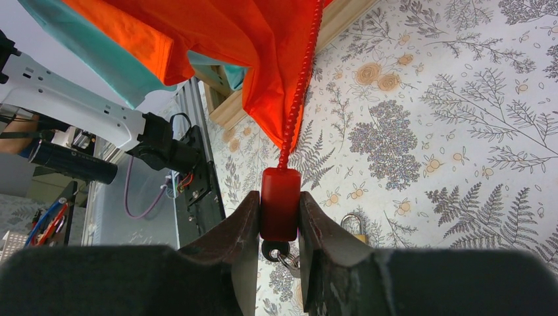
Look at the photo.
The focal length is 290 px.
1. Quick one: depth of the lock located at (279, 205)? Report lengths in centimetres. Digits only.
13.0
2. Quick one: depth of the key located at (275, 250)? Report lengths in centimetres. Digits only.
13.4
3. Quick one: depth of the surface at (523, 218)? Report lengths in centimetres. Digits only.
26.3
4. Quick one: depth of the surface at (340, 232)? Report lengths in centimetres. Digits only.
9.0
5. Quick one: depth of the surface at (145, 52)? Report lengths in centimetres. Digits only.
35.9
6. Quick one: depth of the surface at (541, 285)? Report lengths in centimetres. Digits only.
3.1
